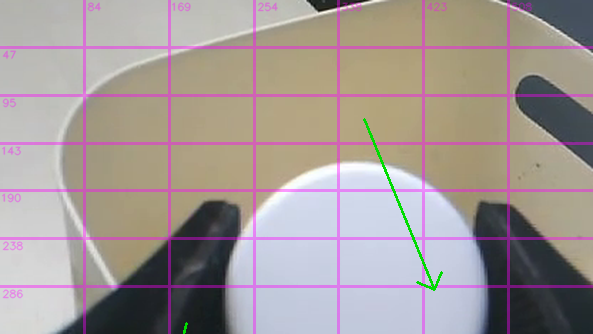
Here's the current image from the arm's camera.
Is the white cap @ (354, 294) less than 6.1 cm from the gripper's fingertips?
Yes.

